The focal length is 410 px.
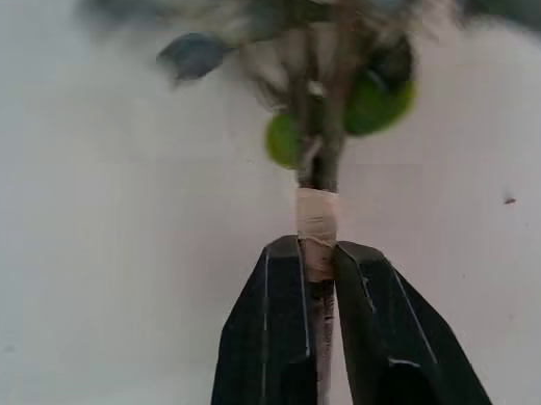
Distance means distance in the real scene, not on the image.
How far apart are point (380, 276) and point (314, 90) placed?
5.1 centimetres

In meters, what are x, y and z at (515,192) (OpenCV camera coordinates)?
(0.088, -0.004, 0.144)

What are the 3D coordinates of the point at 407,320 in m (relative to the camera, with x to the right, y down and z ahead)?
(0.023, 0.020, 0.067)

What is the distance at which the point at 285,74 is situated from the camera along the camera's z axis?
4.20 inches

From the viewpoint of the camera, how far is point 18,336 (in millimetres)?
130

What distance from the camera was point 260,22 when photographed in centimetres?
10.4

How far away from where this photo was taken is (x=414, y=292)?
2.87 inches

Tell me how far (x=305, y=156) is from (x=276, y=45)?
3.0cm

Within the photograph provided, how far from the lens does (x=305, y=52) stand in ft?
0.34

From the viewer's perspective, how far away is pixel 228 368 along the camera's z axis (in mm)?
60

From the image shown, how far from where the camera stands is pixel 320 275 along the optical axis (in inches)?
3.61

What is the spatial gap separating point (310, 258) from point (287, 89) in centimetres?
4.4

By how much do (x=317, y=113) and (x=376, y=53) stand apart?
26 mm

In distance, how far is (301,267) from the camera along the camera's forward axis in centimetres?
7.7

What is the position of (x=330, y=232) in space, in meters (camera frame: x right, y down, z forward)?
(0.014, 0.007, 0.095)

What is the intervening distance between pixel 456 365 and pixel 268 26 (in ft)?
0.28

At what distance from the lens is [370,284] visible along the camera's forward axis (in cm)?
7.3
